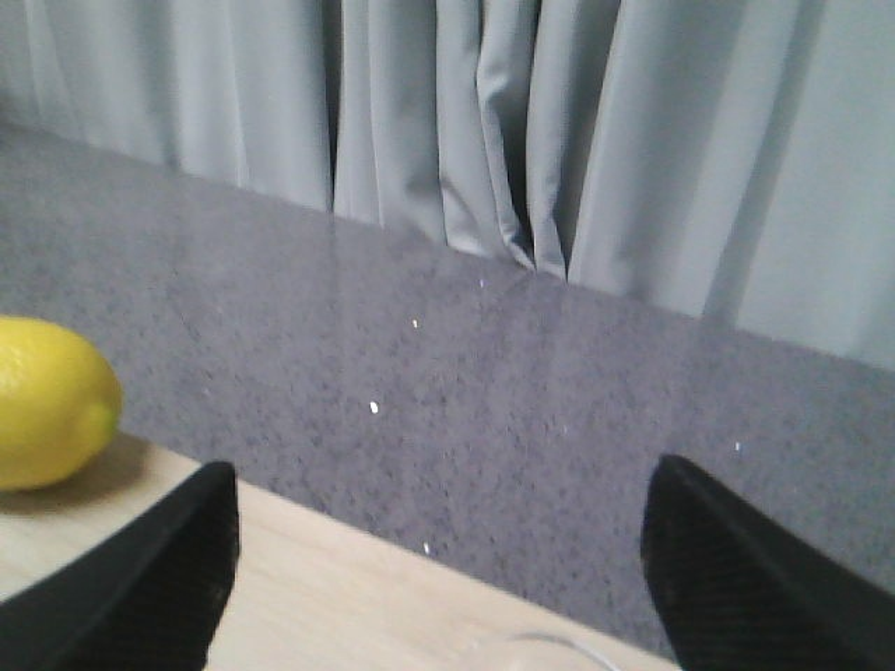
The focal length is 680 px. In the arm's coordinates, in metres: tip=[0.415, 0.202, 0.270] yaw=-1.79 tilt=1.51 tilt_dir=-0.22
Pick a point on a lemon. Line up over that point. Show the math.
Lemon: pixel (60, 390)
Where the gripper would land: below the image
Offset right in the image ≈ -0.141 m
Offset up in the image ≈ 0.130 m
Image right, in the arm's axes = (cos(yaw), sin(yaw)) = (cos(-1.79), sin(-1.79)) = (-0.217, -0.976)
Image up, in the arm's axes = (-sin(yaw), cos(yaw)) = (0.976, -0.217)
Move = offset right × image right + offset up × image up = -0.141 × (-0.217, -0.976) + 0.130 × (0.976, -0.217) = (0.157, 0.109) m
Goal = tip + move = (0.415, 0.202) + (0.157, 0.109) = (0.572, 0.311) m
Distance to move = √(0.157² + 0.109²) = 0.191 m
Lined up already (within 0.02 m)? 0.191 ≥ 0.02, so no
